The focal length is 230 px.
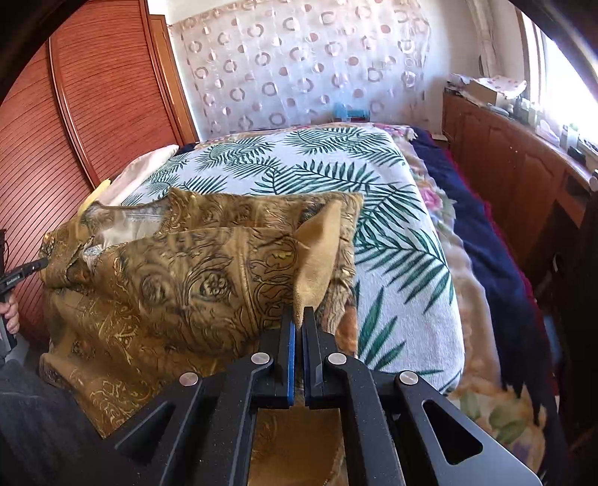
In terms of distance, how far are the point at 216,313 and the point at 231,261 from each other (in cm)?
3.2

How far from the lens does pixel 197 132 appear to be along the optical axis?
6.780 ft

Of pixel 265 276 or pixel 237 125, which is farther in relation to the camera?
pixel 237 125

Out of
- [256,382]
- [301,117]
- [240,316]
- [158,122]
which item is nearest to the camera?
[256,382]

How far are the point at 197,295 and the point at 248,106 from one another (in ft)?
7.359

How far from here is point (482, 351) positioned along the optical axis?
0.996 ft

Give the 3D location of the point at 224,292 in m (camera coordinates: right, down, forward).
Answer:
(-0.041, 0.021, 0.126)

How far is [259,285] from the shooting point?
12.5 centimetres

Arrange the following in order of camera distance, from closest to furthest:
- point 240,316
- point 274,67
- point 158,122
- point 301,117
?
point 240,316 → point 158,122 → point 274,67 → point 301,117

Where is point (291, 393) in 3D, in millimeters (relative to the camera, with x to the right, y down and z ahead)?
(-2, 44, 65)

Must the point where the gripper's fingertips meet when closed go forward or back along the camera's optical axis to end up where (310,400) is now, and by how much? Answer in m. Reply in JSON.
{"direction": "back", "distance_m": 0.065}

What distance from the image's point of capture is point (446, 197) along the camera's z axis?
2.141 feet

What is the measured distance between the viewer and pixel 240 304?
4.83 inches

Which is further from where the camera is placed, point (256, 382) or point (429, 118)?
point (429, 118)

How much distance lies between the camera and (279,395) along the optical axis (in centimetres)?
6.3

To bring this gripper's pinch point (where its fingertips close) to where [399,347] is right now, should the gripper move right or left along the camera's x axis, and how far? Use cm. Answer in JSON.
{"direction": "right", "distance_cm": 6.2}

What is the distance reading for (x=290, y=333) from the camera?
92mm

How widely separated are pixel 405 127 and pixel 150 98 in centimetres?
152.1

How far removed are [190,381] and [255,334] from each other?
0.191 ft

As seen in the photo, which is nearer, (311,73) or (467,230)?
(467,230)

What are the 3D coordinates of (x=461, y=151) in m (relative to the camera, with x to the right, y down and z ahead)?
(1.285, -0.821, 1.344)

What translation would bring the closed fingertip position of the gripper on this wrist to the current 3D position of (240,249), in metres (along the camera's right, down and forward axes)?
(-0.036, -0.041, 0.010)

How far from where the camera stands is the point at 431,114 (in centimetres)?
152.2

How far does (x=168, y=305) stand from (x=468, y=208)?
31.82 inches

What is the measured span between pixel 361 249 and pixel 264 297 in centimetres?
9.5

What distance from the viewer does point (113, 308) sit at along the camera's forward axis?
135 mm

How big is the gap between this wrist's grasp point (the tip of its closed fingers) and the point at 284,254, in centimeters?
3.8
